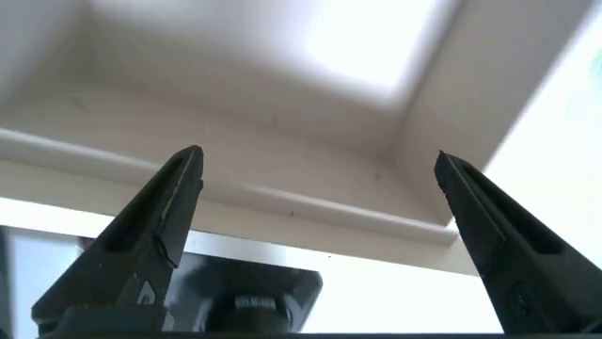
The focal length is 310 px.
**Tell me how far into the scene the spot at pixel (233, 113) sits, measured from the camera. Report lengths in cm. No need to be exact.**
About 32 centimetres from the camera.

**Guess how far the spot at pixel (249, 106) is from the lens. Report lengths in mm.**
The depth is 315 millimetres.

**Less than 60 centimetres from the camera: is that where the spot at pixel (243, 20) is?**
yep

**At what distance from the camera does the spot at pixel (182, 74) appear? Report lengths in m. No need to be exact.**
Looks like 0.29 metres.

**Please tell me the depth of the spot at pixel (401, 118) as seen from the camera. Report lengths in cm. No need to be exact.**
Roughly 33 centimetres from the viewpoint.

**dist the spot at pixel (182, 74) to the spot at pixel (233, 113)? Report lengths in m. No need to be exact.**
Estimated: 0.06 metres.

